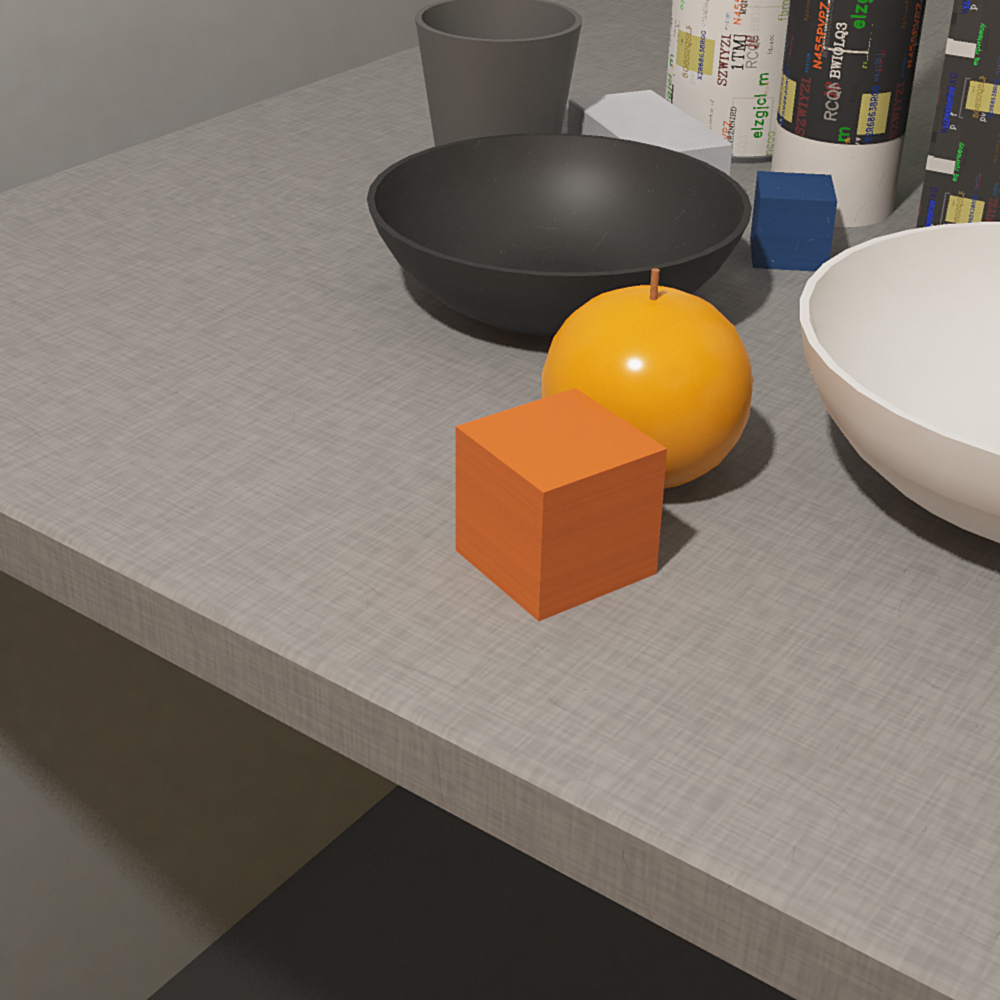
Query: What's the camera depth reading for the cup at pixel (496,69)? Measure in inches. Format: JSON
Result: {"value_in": 27.9}
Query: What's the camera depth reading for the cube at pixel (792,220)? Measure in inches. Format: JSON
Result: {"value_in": 26.8}
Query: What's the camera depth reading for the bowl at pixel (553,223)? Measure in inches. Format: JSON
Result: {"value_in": 27.6}
